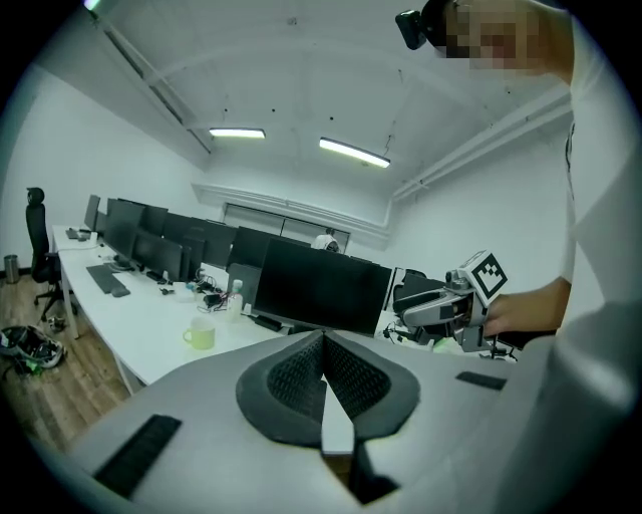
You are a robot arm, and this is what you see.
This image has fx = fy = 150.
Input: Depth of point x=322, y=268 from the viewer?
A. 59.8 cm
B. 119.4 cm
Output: A
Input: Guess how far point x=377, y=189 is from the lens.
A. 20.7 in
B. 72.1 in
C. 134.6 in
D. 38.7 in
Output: C
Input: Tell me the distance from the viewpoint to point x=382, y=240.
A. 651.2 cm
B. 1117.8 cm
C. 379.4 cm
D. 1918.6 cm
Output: C
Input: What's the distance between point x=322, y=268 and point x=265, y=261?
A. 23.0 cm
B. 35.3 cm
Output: A
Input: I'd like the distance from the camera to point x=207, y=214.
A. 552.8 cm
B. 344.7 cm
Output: B
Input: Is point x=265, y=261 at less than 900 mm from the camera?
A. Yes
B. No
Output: A
